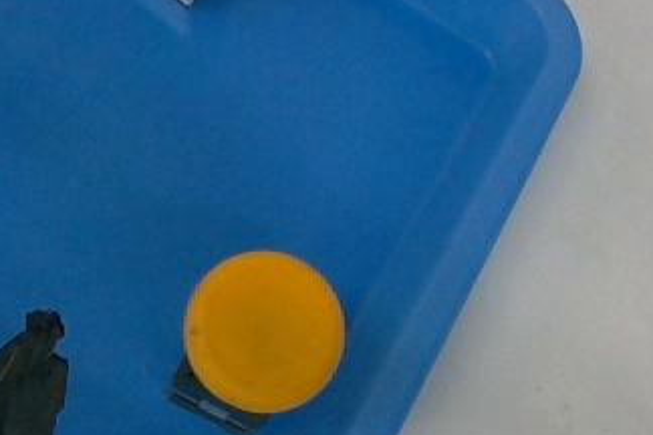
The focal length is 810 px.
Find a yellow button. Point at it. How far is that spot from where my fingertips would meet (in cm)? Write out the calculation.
Where the fingertips would meet: at (390, 357), depth ≈ 10.1 cm
Yellow button: at (263, 317), depth ≈ 18.7 cm
Ahead = object depth − fingertip depth = 18.7 − 10.1 = 8.6 cm
Right of the fingertips ≈ -2.2 cm
Down from the fingertips ≈ 1.0 cm
Distance = √(ahead² + right² + down²) = √(8.6² + (-2.2)² + 1.0²) = 8.9 cm
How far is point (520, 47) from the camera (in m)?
0.307
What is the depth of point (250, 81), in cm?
29.5
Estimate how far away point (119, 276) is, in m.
0.256
